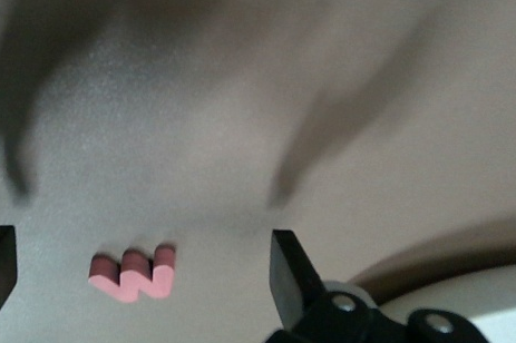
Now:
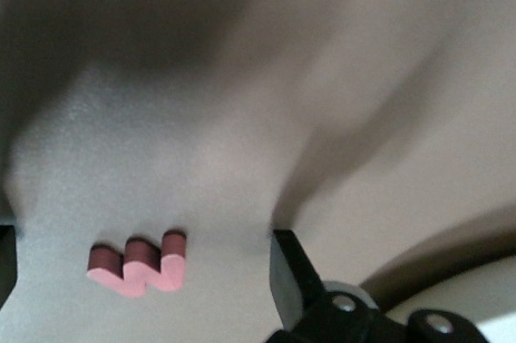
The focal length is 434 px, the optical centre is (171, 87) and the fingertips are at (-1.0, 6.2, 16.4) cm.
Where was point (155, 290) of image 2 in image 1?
[147, 296]
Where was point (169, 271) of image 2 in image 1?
[160, 279]
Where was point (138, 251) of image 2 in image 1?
[133, 261]
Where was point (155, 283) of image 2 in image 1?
[147, 290]
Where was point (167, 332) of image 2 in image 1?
[156, 337]
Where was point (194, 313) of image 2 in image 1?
[181, 319]
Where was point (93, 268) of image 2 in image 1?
[93, 275]
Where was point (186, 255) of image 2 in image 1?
[175, 266]
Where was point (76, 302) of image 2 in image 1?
[76, 306]
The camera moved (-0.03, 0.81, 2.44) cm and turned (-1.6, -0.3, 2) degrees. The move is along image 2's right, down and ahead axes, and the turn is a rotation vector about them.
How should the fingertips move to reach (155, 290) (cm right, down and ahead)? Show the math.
In image 1: (147, 296)
Lens distortion: small
Without the rotation = (147, 296) rotated by (1.6, 0.3, -2) degrees = (157, 282)
Disparity in y = 282 − 290 = -8 px, too small to triangulate
Depth by eye ≈ 17.5 cm
Right of the camera = (x − centre x) × depth / focal length = (155 − 171) × 17.5 / 434 = -0.6 cm
Down from the camera = (y − centre y) × depth / focal length = (290 − 87) × 17.5 / 434 = 8.2 cm
From the fingertips = (right, down, depth) − fingertips = (-0.6, 8.2, 17.5) − (-1.0, 6.2, 16.4) = (0.4, 2.0, 1.1) cm
If I closed now, would that point be between the fingertips? no
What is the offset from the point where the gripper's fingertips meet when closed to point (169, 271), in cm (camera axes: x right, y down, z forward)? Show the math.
In image 1: (160, 279)
Lens distortion: small
Without the rotation = (160, 279) rotated by (1.6, 0.3, -2) degrees = (169, 265)
Disparity in y = 265 − 271 = -6 px, too small to triangulate
Depth by eye ≈ 15.1 cm
Right of the camera = (x − centre x) × depth / focal length = (169 − 171) × 15.1 / 434 = -0.1 cm
Down from the camera = (y − centre y) × depth / focal length = (271 − 87) × 15.1 / 434 = 6.4 cm
From the fingertips = (right, down, depth) − fingertips = (-0.1, 6.4, 15.1) − (-1.0, 6.2, 16.4) = (0.9, 0.2, -1.3) cm
If I closed now, would that point be between the fingertips? yes
